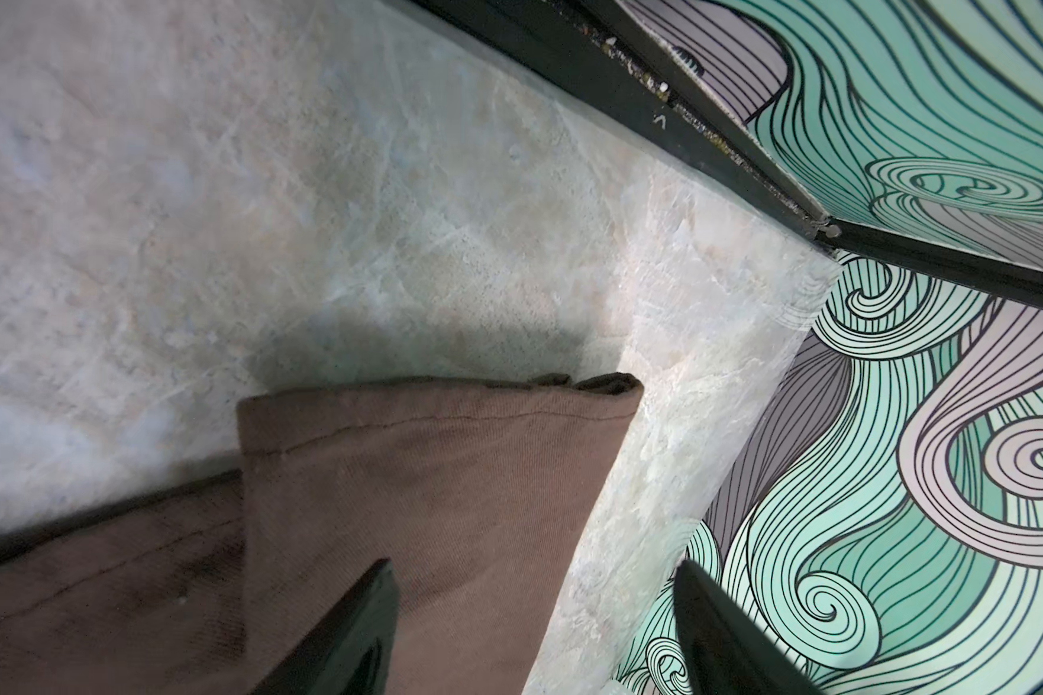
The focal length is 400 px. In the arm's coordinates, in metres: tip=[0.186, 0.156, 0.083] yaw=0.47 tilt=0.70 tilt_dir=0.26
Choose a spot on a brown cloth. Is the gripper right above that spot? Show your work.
Brown cloth: pixel (225, 607)
Spot straight below the gripper: (392, 399)
Gap right in the picture ≈ -0.065 m
Gap up in the picture ≈ -0.033 m
Picture right, in the arm's axes = (cos(yaw), sin(yaw)) = (cos(0.47), sin(0.47)) = (0.892, 0.453)
Picture up, in the arm's axes = (-sin(yaw), cos(yaw)) = (-0.453, 0.892)
Move = gap right · picture right + gap up · picture up = -0.065 · (0.892, 0.453) + (-0.033) · (-0.453, 0.892) = (-0.043, -0.059) m
Target = tip + move = (0.186, 0.156) + (-0.043, -0.059) = (0.143, 0.097) m
Length of the move = √((-0.043)² + (-0.059)²) = 0.073 m
Lined up (within 0.02 m)? 0.073 ≥ 0.02, so no
